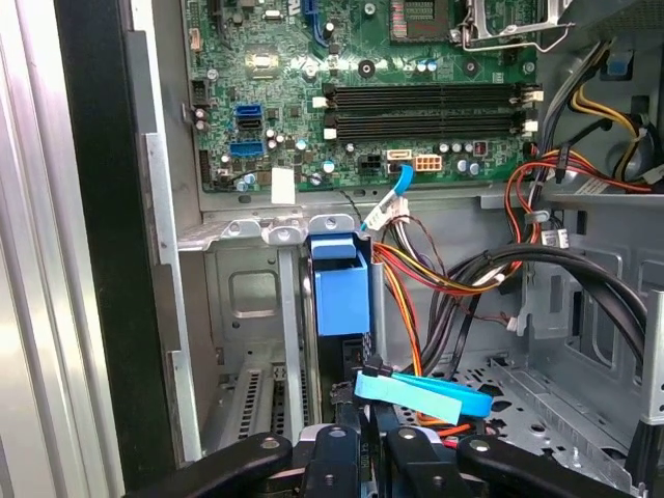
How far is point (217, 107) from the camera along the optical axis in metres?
0.29

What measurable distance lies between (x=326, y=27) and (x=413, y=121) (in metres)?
0.09

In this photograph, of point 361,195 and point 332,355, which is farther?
point 361,195

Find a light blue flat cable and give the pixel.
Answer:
(410, 395)

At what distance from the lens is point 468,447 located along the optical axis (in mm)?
106

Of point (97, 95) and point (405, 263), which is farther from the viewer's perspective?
point (405, 263)

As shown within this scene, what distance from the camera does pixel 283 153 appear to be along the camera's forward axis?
29.4 centimetres

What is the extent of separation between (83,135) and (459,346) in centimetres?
29.3

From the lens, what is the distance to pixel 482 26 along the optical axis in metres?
0.29

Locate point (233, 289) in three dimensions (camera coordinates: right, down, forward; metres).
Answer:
(-0.077, 0.028, 0.322)

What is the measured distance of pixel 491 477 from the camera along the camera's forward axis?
100mm

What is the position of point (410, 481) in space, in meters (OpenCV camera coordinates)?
(0.017, 0.051, 0.091)

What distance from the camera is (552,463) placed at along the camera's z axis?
0.10 metres

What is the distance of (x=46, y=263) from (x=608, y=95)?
45.7 centimetres

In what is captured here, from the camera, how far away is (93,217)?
13.5cm

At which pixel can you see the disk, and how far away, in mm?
(340,295), 166 mm

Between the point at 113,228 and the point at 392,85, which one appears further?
the point at 392,85

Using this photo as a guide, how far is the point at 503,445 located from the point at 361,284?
0.256ft

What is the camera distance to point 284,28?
11.22 inches
